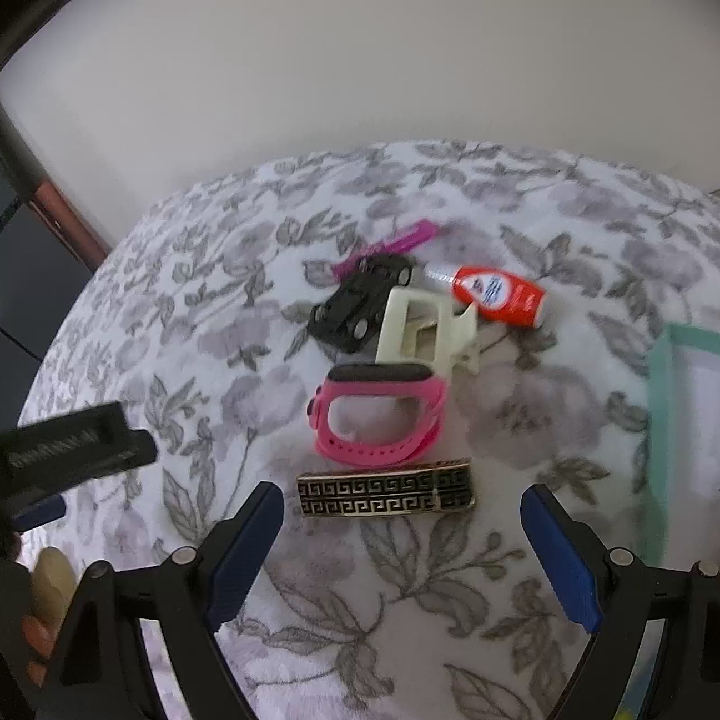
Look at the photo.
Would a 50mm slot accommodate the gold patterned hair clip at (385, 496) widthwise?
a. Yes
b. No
a
